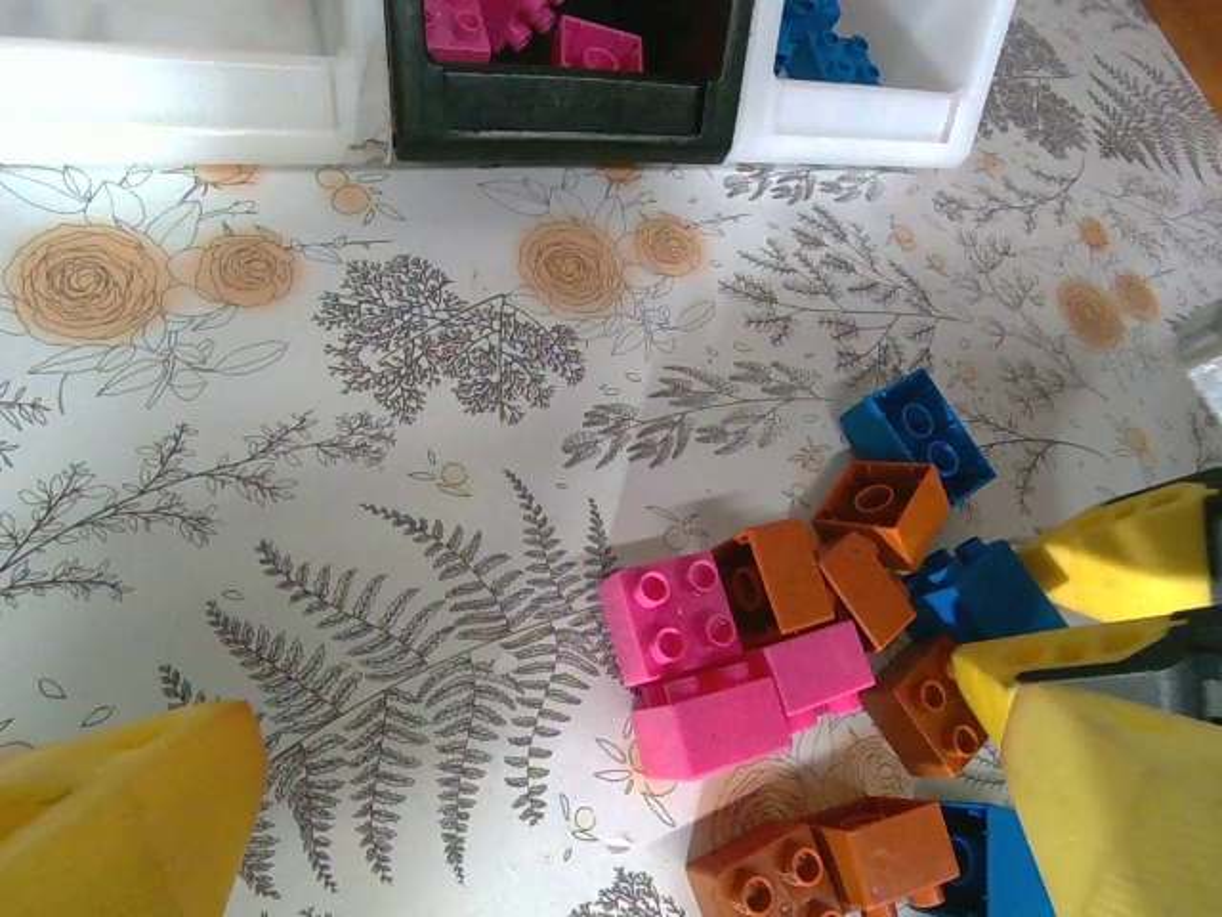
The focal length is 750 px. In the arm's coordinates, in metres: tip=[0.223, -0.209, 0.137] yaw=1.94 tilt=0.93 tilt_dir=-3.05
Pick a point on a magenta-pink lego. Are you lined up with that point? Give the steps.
Magenta-pink lego: pixel (669, 616)
Spot straight below the gripper: (474, 767)
Gap right in the image ≈ 0.049 m
Gap up in the image ≈ 0.040 m
Image right, in the arm's axes = (cos(yaw), sin(yaw)) = (cos(1.94), sin(1.94)) = (-0.361, 0.933)
Image up, in the arm's axes = (-sin(yaw), cos(yaw)) = (-0.933, -0.361)
Move = gap right × image right + gap up × image up = 0.049 × (-0.361, 0.933) + 0.040 × (-0.933, -0.361) = (-0.055, 0.031) m
New position = tip + move = (0.223, -0.209) + (-0.055, 0.031) = (0.168, -0.178) m
Distance to move = √((-0.055)² + 0.031²) = 0.063 m
Lined up (within 0.02 m)? 0.063 ≥ 0.02, so no
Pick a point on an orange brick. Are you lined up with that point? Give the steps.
Orange brick: pixel (888, 501)
Spot straight below the gripper: (474, 767)
Gap right in the image ≈ 0.123 m
Gap up in the image ≈ 0.079 m
Image right, in the arm's axes = (cos(yaw), sin(yaw)) = (cos(1.94), sin(1.94)) = (-0.361, 0.933)
Image up, in the arm's axes = (-sin(yaw), cos(yaw)) = (-0.933, -0.361)
Move = gap right × image right + gap up × image up = 0.123 × (-0.361, 0.933) + 0.079 × (-0.933, -0.361) = (-0.118, 0.086) m
New position = tip + move = (0.223, -0.209) + (-0.118, 0.086) = (0.105, -0.123) m
Distance to move = √((-0.118)² + 0.086²) = 0.146 m
Lined up (within 0.02 m)? 0.146 ≥ 0.02, so no
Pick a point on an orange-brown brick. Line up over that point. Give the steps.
Orange-brown brick: pixel (913, 702)
Spot straight below the gripper: (474, 767)
Gap right in the image ≈ 0.129 m
Gap up in the image ≈ 0.019 m
Image right, in the arm's axes = (cos(yaw), sin(yaw)) = (cos(1.94), sin(1.94)) = (-0.361, 0.933)
Image up, in the arm's axes = (-sin(yaw), cos(yaw)) = (-0.933, -0.361)
Move = gap right × image right + gap up × image up = 0.129 × (-0.361, 0.933) + 0.019 × (-0.933, -0.361) = (-0.064, 0.113) m
New position = tip + move = (0.223, -0.209) + (-0.064, 0.113) = (0.159, -0.096) m
Distance to move = √((-0.064)² + 0.113²) = 0.130 m
Lined up already (within 0.02 m)? 0.130 ≥ 0.02, so no
